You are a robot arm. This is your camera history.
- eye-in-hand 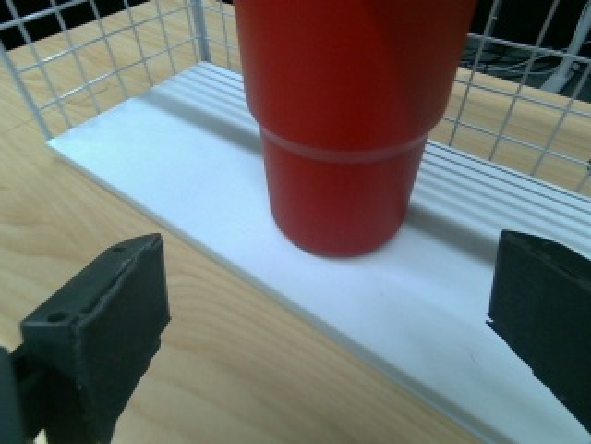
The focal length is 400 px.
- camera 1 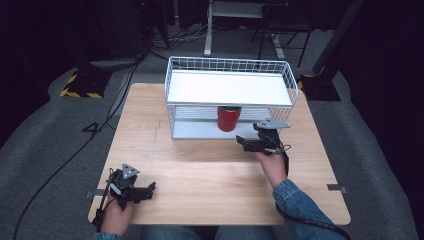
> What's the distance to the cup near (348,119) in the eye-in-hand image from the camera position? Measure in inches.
Seen from the camera, the cup near (348,119) in the eye-in-hand image lies at a depth of 5.5 in.
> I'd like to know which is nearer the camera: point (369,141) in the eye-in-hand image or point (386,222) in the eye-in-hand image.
In the depth comparison of point (369,141) in the eye-in-hand image and point (386,222) in the eye-in-hand image, the closer one is point (369,141) in the eye-in-hand image.
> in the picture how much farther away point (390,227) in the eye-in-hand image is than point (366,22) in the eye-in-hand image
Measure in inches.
The depth of point (390,227) in the eye-in-hand image exceeds that of point (366,22) in the eye-in-hand image by 3.6 in.
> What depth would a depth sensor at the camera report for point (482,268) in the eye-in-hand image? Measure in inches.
The distance from the camera to point (482,268) in the eye-in-hand image comes out to 8.3 in.
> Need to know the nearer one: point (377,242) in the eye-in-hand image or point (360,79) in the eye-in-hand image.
Between point (360,79) in the eye-in-hand image and point (377,242) in the eye-in-hand image, the nearer to the camera turns out to be point (360,79) in the eye-in-hand image.
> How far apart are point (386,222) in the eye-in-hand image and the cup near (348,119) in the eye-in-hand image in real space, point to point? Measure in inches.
The straight-line distance between point (386,222) in the eye-in-hand image and the cup near (348,119) in the eye-in-hand image is 2.9 in.
